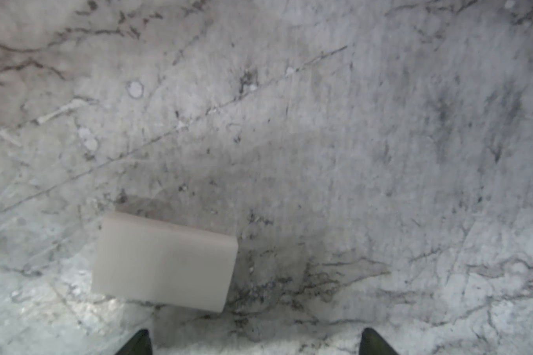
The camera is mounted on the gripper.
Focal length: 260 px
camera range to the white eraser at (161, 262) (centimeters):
8.9
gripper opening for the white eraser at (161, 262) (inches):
1.0
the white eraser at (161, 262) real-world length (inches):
1.7
